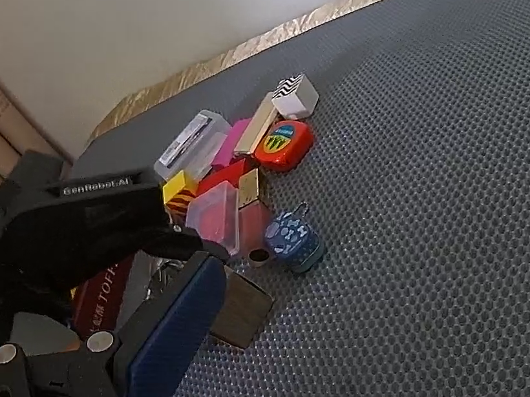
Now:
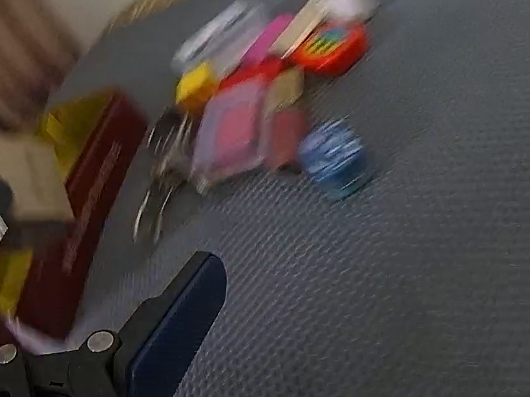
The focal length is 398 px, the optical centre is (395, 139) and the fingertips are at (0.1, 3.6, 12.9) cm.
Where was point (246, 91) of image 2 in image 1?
[218, 193]
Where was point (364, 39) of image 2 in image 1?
[311, 130]
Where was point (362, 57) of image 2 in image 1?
[311, 147]
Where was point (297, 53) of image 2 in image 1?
[257, 151]
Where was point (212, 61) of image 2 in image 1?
[188, 167]
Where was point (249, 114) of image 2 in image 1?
[222, 213]
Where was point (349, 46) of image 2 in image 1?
[299, 138]
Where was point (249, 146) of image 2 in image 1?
[224, 241]
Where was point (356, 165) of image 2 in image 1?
[310, 243]
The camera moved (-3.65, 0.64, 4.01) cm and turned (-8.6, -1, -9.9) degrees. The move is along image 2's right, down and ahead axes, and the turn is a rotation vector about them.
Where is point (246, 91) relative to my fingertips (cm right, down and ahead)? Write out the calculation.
Match in image 1: (218, 193)
Lens distortion: too large to triangulate
Estimated depth ≈ 27.0 cm
Right of the camera ≈ -10.7 cm
Down from the camera ≈ -3.5 cm
From the fingertips = (right, down, depth) − fingertips = (-10.7, -3.5, 27.0) − (0.1, 3.6, 12.9) = (-10.8, -7.1, 14.1) cm
Is that point where the fingertips would close? no
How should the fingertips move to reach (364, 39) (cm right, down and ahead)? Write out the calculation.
Match in image 1: (311, 130)
Lens distortion: small
Corrected for the turn = (311, 130) rotated by (8.6, 1, 9.9) degrees = (325, 56)
Disparity in x = 325 − 364 = -39 px
Pixels from centre = 325 − 395 = -70 px
Depth = (focal length × move right − pixels from centre × move ahead) ÷ disparity = (398 × (-3.65) − (-70) × 4.01) ÷ (-39) = (-1452.7 − (-280.7)) ÷ (-39) = -1172 ÷ (-39) = 30.1 cm
Right of the camera ≈ -2.4 cm
Down from the camera ≈ -7.8 cm
From the fingertips = (right, down, depth) − fingertips = (-2.4, -7.8, 30.1) − (0.1, 3.6, 12.9) = (-2.5, -11.4, 17.2) cm
Is that point where the fingertips would close? no
